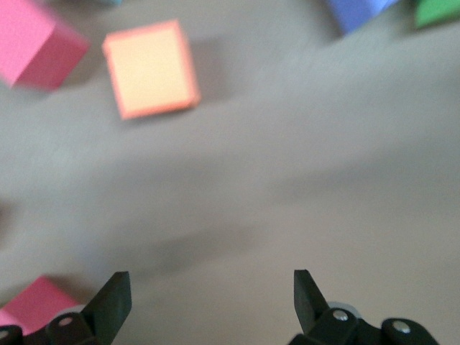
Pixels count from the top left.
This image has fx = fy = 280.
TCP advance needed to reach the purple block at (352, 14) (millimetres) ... 95
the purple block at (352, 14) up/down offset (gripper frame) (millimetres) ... up by 188
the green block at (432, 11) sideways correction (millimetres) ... right by 188
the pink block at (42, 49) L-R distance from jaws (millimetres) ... left by 141
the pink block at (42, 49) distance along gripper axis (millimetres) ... 77
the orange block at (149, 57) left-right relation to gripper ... left
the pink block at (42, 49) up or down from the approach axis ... up
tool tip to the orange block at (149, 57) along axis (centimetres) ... 7.3
